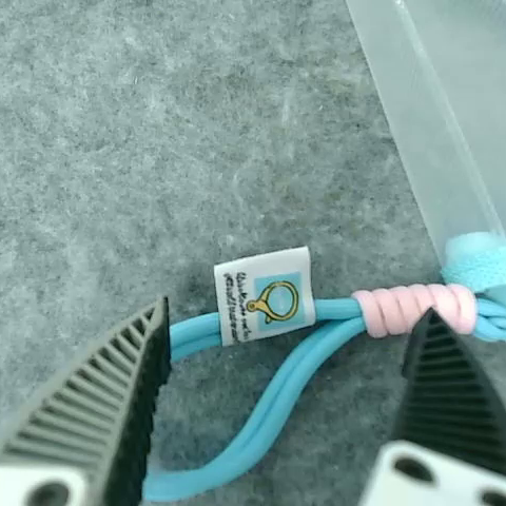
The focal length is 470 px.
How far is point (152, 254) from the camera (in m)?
0.154
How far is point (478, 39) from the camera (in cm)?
17.2
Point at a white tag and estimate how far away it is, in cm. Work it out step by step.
Location: (263, 290)
Edge pixels: (218, 305), (311, 286)
Apparent size = √((311 − 218)² + (305 − 286)²) = 95 px
Actual size ≈ 2.7 cm
Depth = focal length × actual size ÷ apparent size = 470 × 2.7 ÷ 95 = 13.4 cm
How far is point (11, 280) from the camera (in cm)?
15.3
